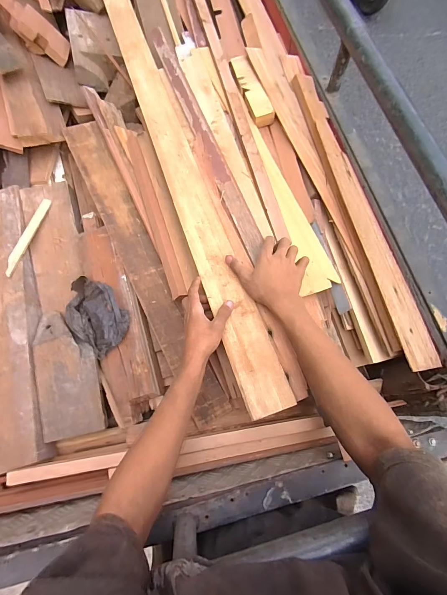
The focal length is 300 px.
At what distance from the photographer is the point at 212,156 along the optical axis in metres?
0.664

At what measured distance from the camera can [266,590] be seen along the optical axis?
264 mm

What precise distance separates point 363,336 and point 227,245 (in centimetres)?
33.1

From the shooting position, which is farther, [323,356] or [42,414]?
[42,414]

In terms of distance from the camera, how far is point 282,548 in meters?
0.326

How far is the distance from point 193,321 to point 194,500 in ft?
0.899

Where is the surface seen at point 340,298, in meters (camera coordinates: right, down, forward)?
(0.231, 0.002, 0.592)

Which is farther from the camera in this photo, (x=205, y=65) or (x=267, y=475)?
(x=205, y=65)

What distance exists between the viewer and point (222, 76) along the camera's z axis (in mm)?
776

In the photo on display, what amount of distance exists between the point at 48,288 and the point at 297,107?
74.9cm

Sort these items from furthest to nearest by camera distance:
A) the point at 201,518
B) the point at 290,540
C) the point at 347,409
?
1. the point at 201,518
2. the point at 347,409
3. the point at 290,540

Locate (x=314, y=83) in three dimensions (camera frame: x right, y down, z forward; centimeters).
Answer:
(23.3, -54.7, 76.5)

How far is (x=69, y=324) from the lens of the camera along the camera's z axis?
0.637 metres

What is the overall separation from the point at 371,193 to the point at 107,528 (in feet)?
2.378

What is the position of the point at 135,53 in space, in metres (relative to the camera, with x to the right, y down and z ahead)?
(-0.223, -0.624, 0.763)

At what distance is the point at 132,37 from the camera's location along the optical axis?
0.790m

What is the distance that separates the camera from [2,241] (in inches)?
27.47

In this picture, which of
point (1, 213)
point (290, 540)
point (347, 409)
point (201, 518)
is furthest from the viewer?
point (1, 213)

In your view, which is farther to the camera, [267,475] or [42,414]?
[42,414]

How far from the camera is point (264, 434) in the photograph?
1.798 feet

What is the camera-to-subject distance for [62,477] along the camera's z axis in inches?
19.92

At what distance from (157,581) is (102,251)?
1.961 ft

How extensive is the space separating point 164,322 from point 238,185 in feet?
1.085
